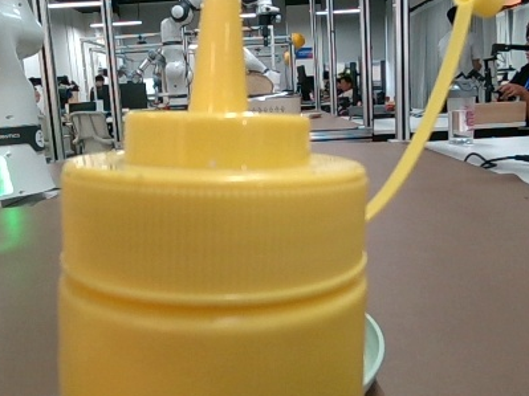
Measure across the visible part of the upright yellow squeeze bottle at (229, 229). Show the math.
True size: about 5.0 cm
Endpoints: (62, 229), (365, 229)
Size in the image = 365 - 62 = 303 px
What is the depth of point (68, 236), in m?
0.084
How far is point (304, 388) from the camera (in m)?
0.080
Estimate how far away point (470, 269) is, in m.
0.512
